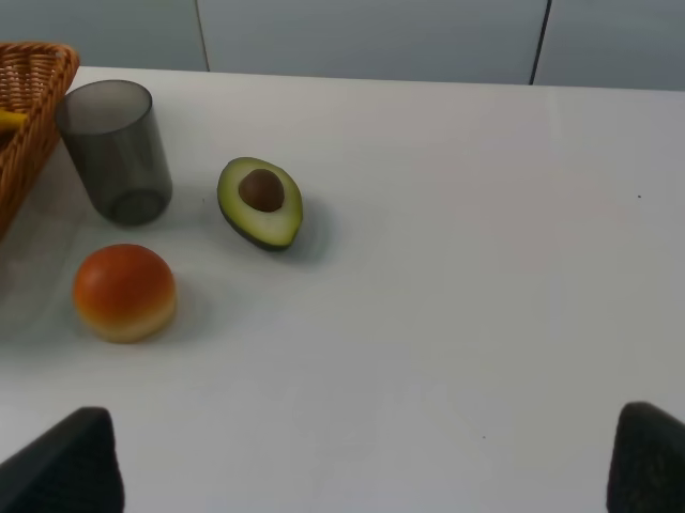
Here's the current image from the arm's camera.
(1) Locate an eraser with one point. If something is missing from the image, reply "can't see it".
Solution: can't see it
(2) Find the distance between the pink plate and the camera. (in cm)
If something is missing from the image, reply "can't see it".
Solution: can't see it
